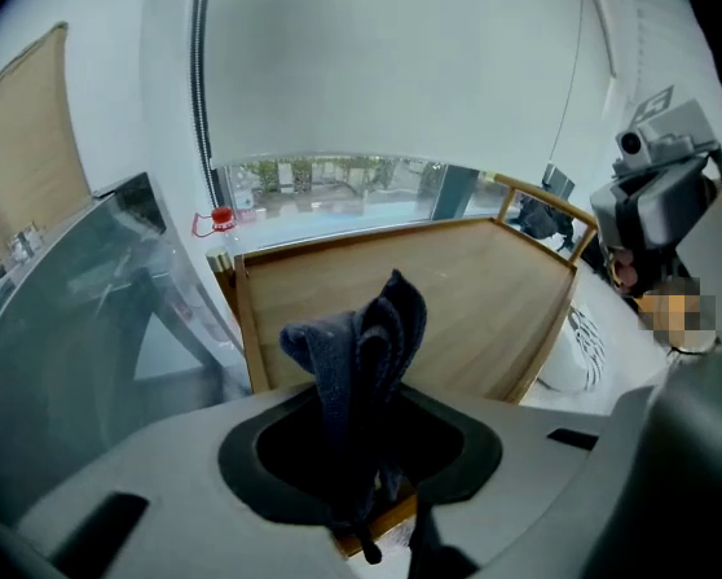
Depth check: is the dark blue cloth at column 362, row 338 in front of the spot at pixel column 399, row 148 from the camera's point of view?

Yes.

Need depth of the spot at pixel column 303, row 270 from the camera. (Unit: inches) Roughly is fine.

10 in.

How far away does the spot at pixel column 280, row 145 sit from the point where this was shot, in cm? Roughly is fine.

33 cm.

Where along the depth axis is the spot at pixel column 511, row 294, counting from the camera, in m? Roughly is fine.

0.26 m.

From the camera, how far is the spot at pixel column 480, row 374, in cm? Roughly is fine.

16 cm.

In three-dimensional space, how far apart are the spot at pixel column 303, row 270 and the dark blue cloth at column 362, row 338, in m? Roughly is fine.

0.18 m.

